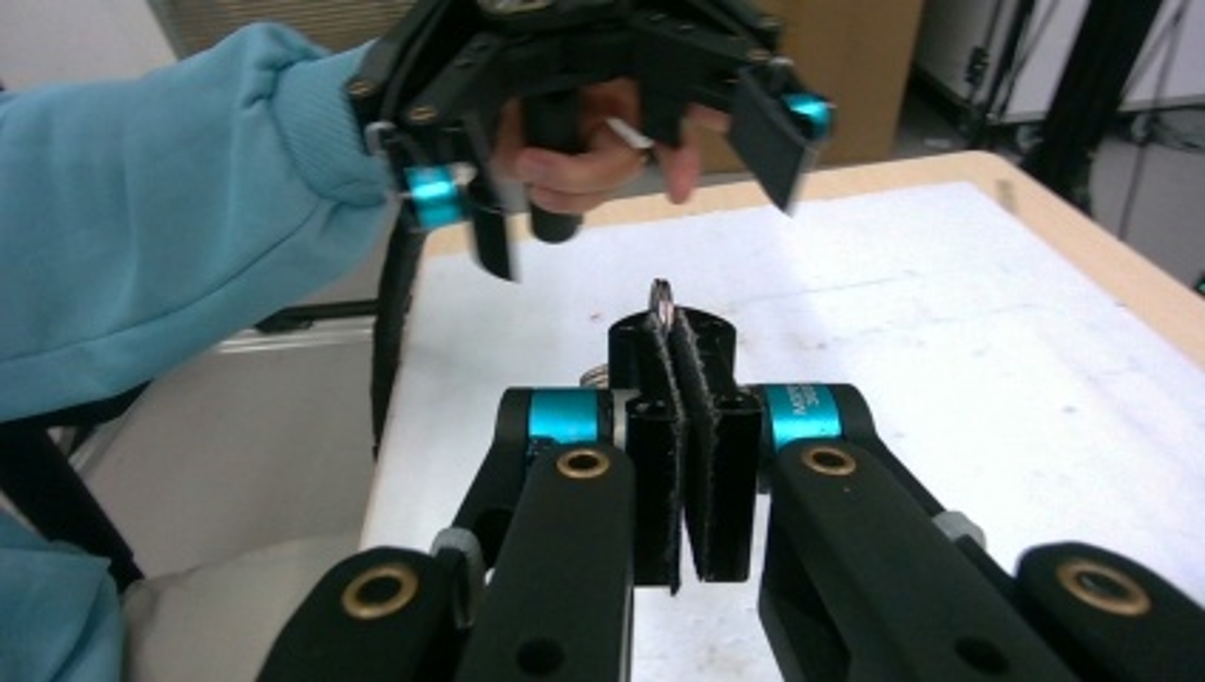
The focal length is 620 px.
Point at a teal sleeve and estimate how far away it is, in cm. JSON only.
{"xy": [194, 180], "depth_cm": 29.6}
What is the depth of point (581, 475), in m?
0.07
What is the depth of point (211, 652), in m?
0.44
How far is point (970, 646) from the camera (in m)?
0.05
